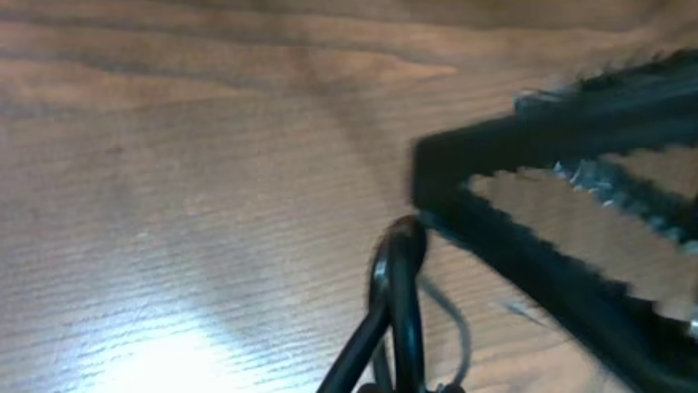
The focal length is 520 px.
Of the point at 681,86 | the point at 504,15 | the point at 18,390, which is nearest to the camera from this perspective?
the point at 681,86

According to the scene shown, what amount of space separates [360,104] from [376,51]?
1.06 inches

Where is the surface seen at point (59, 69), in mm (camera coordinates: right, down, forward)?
(-111, -49, 219)

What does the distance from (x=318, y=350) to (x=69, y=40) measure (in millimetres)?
169

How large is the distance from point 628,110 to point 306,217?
0.622ft

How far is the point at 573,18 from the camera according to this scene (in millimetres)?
290

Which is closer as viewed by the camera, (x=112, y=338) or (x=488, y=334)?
(x=112, y=338)

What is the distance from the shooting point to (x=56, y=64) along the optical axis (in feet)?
0.718

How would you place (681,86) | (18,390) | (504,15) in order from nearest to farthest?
(681,86)
(18,390)
(504,15)

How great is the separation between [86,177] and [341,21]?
5.10 inches

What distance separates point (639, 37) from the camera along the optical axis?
30.6cm

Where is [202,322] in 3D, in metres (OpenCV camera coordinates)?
(-0.065, 0.057, 0.238)

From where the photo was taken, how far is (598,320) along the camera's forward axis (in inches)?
3.32

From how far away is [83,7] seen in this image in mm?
221

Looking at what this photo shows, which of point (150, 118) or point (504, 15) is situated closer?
point (150, 118)

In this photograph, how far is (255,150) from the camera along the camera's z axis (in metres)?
0.242

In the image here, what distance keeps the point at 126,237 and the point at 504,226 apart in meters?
0.180

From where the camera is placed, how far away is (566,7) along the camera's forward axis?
28.8cm

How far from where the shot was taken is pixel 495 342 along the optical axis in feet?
0.935

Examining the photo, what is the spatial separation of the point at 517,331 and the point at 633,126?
0.242 metres

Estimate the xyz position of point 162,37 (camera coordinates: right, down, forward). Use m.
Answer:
(-0.076, -0.065, 0.229)

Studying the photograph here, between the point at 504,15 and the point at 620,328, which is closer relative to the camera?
the point at 620,328

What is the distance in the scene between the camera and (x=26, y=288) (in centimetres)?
21.9
